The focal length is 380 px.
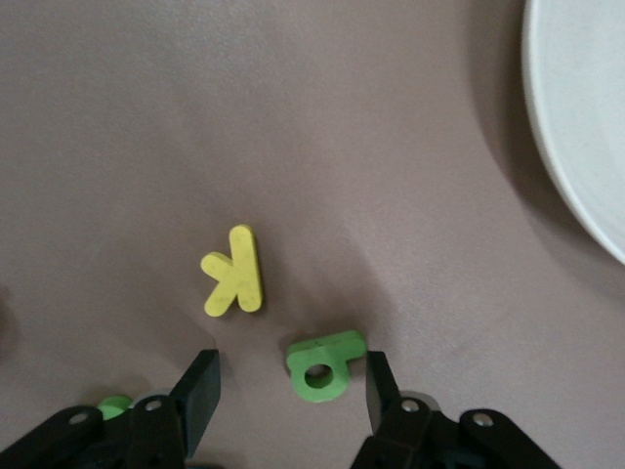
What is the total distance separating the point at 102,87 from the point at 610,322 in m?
0.230

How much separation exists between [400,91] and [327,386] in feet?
0.393

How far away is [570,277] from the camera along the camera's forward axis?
6.29 inches

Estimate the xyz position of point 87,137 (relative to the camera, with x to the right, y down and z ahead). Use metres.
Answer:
(-0.086, -0.038, 0.142)

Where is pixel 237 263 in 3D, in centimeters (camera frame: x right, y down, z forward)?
(-2.9, 0.9, 14.3)

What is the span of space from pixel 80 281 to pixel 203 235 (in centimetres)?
5.3

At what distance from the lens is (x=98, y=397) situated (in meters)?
0.156

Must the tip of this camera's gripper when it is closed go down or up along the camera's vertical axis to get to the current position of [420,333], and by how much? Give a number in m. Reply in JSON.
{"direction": "up", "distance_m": 0.022}

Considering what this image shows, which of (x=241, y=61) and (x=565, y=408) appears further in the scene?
(x=565, y=408)

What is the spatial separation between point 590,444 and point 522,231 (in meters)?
0.105

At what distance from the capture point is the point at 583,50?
0.140 m

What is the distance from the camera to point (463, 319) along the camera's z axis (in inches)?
6.29

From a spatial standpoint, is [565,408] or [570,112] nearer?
[570,112]

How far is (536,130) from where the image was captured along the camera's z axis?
127mm

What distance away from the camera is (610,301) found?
16.2 centimetres

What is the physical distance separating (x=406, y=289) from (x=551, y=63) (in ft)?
0.325

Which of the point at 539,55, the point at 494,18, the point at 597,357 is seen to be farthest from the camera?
the point at 597,357

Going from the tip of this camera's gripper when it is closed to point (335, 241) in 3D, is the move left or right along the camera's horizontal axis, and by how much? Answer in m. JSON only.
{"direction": "right", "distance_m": 0.018}

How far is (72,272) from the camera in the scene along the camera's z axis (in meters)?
0.149

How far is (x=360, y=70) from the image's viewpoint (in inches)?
5.67

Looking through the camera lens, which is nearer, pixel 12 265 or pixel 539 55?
pixel 539 55

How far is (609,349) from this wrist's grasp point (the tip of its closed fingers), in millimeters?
141

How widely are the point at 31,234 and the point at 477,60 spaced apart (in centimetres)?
18.6

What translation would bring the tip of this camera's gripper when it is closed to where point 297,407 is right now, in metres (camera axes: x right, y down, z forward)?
(0.003, 0.010, -0.003)

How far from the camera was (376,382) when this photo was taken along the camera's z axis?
13.0 centimetres

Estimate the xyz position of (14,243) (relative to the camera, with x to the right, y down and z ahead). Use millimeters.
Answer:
(-117, 2, 146)

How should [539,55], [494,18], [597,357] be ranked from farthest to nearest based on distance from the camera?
1. [597,357]
2. [494,18]
3. [539,55]
